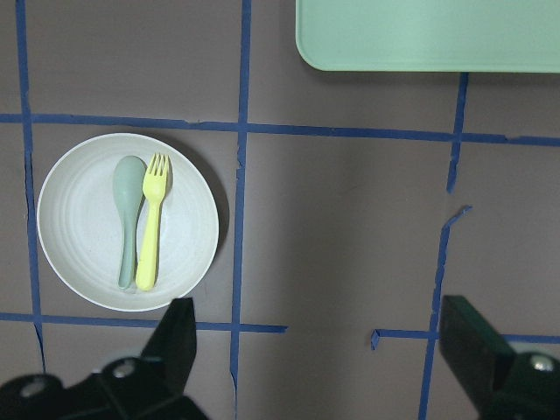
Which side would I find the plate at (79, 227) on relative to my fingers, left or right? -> left
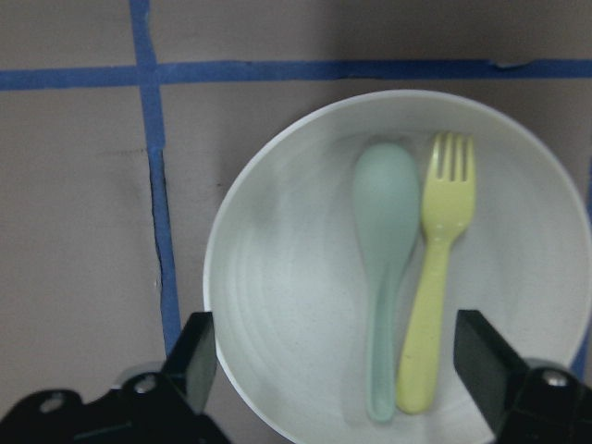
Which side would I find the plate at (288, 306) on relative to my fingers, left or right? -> left
